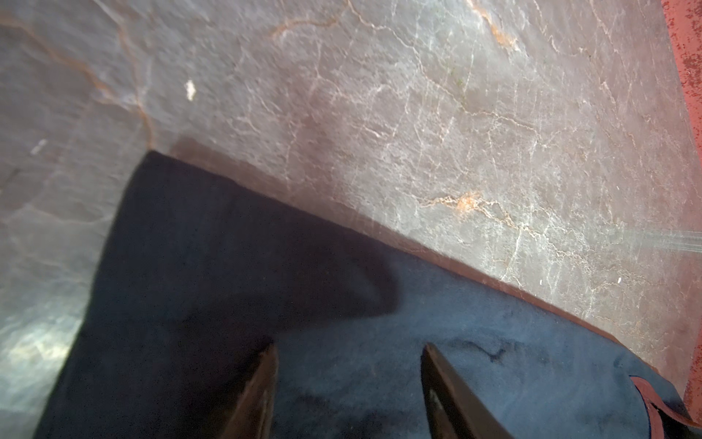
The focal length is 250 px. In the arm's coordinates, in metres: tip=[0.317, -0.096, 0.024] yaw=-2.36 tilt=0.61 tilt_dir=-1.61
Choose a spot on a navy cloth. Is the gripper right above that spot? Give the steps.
Navy cloth: at (225, 271)
Going straight down, the gripper lands at: (327, 336)
Offset right in the picture: about -0.040 m
Offset up in the picture: about 0.034 m
Picture right, in the arm's axes = (cos(yaw), sin(yaw)) = (cos(-2.36), sin(-2.36)) = (-0.710, -0.704)
Picture up, in the arm's axes = (-sin(yaw), cos(yaw)) = (0.704, -0.710)
Move = offset right * picture right + offset up * picture up = -0.040 * (-0.710, -0.704) + 0.034 * (0.704, -0.710) = (0.052, 0.004) m
Target = tip + move = (0.317, -0.096) + (0.052, 0.004) = (0.369, -0.092) m
Length of the move = sqrt(0.052^2 + 0.004^2) = 0.052 m
Lined up (within 0.02 m)? 0.052 >= 0.02, so no
